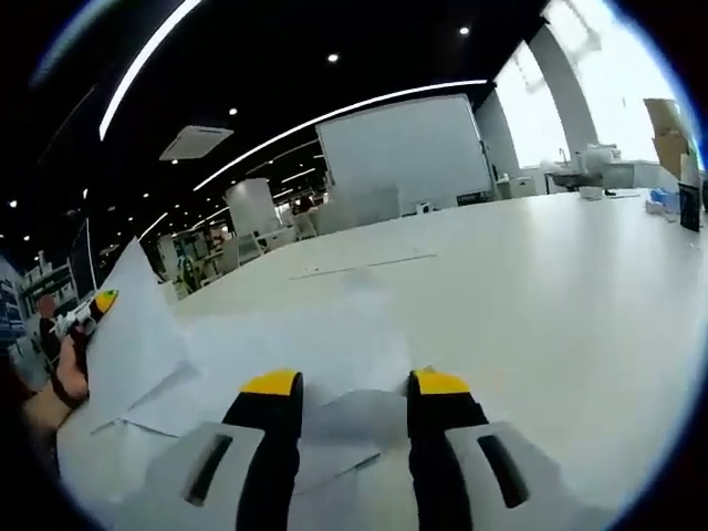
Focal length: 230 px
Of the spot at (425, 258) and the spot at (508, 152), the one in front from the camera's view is the spot at (425, 258).
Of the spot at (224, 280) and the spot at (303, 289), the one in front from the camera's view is the spot at (303, 289).
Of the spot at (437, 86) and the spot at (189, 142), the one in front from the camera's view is the spot at (189, 142).
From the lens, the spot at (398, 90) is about 3.20m away.
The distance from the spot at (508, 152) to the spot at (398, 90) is 2.31m.
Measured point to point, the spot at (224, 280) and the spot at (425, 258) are 0.67m apart.
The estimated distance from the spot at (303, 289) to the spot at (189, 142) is 3.42m.
